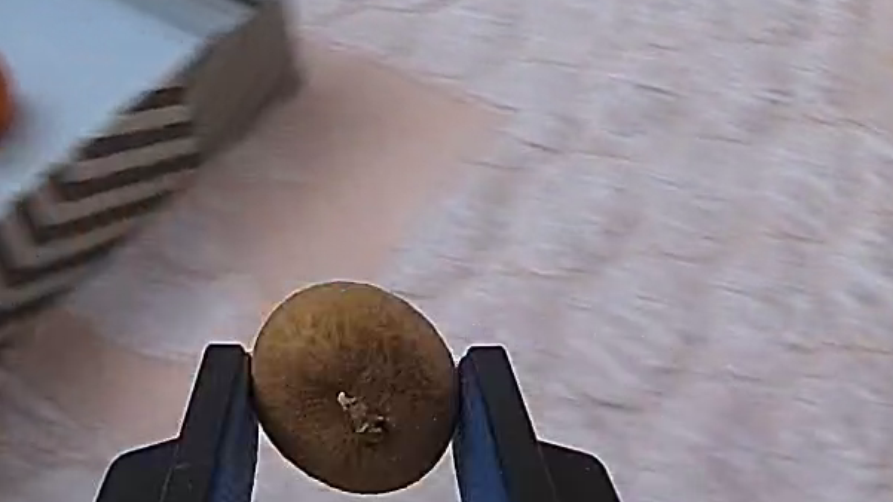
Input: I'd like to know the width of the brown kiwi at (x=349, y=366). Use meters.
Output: roughly 0.025 m
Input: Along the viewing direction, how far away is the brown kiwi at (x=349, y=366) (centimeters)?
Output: roughly 10.9 cm
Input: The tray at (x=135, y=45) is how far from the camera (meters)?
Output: roughly 0.286 m
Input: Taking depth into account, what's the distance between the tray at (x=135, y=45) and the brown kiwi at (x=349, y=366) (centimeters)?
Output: roughly 19.7 cm
